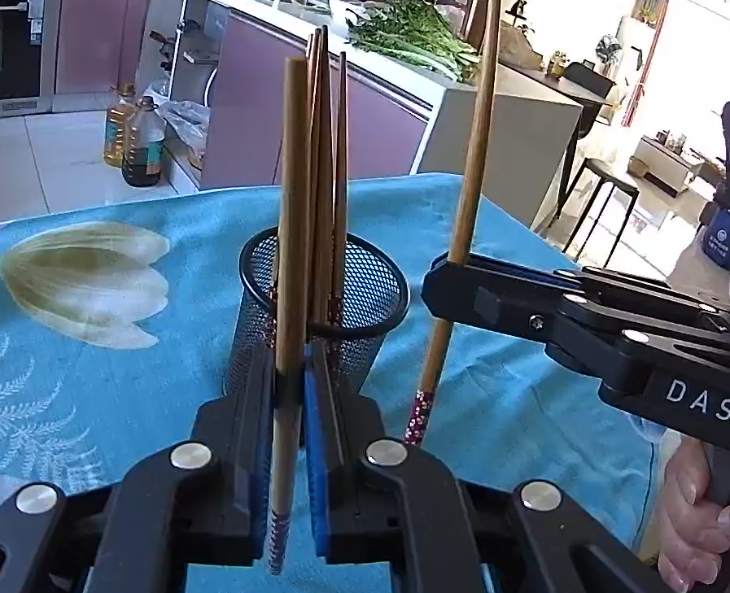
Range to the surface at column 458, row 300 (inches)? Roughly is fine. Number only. 6
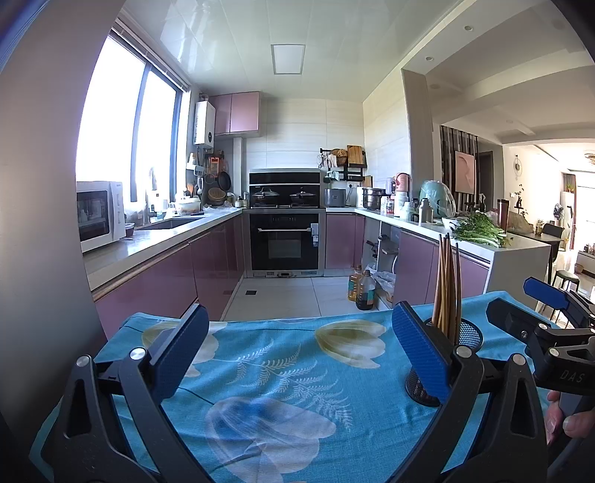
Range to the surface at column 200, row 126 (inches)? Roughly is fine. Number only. 82
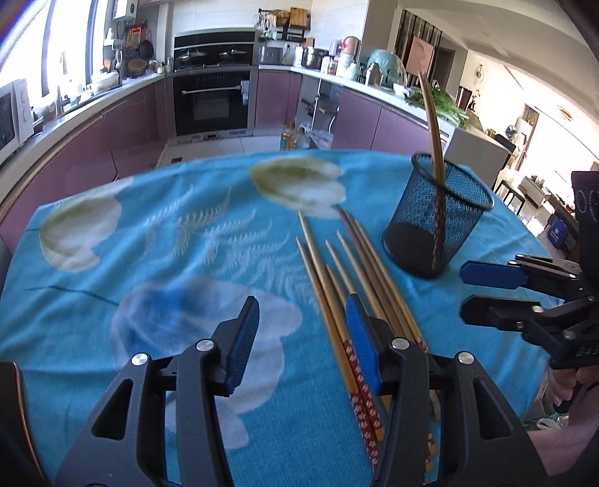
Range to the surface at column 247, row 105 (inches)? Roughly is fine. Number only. 76
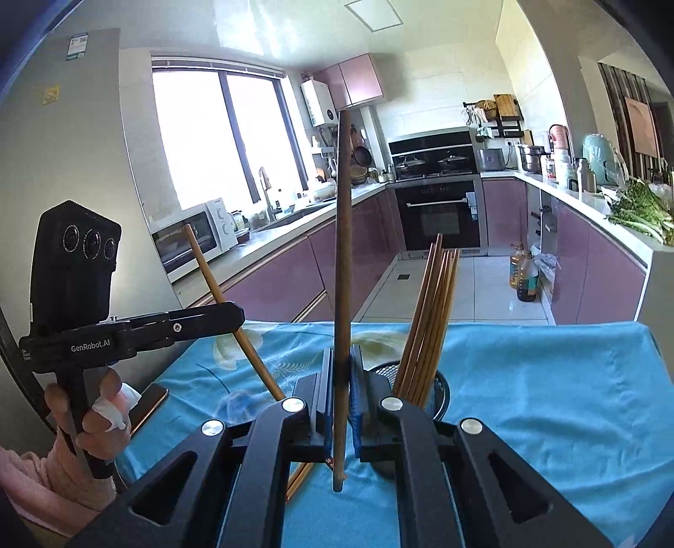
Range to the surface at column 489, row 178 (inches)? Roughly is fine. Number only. 69
